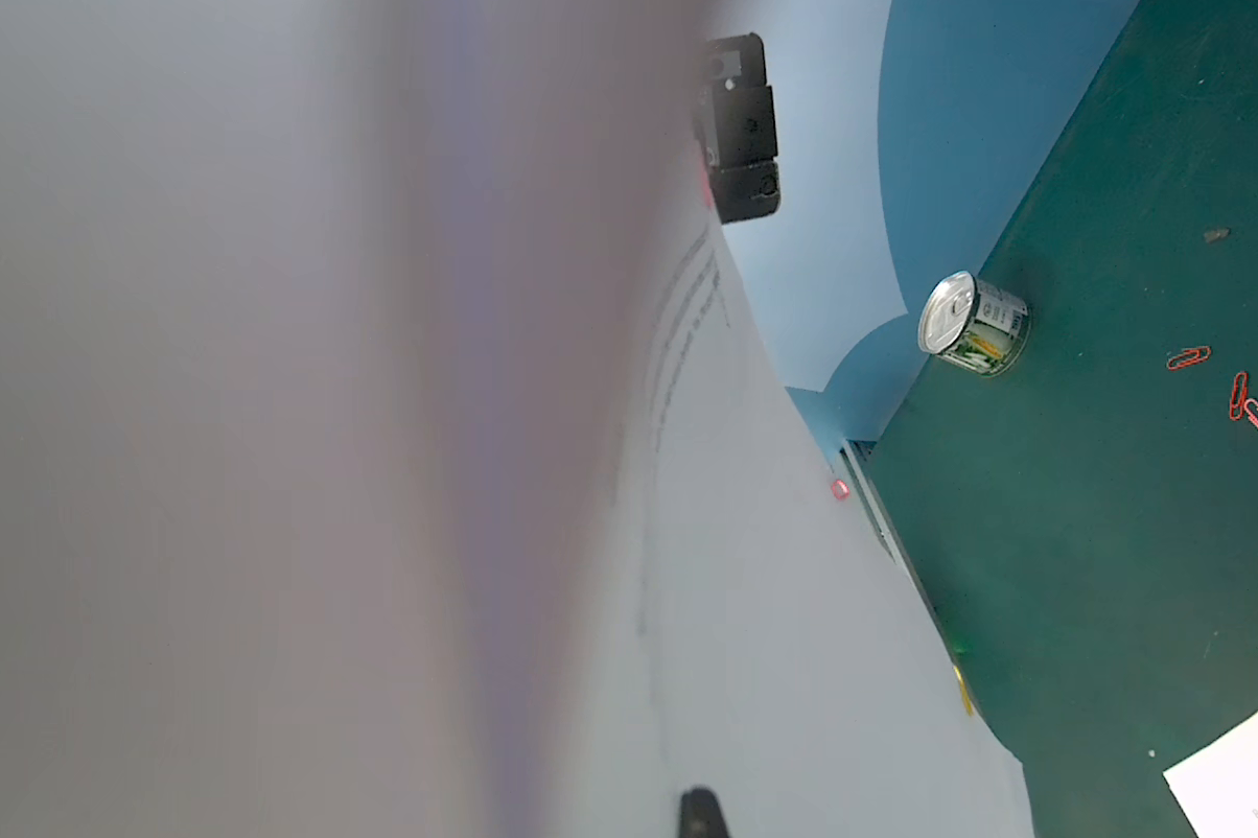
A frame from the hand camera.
Tell me how wide the small can is. Give it in centimeters.
=> 9.3
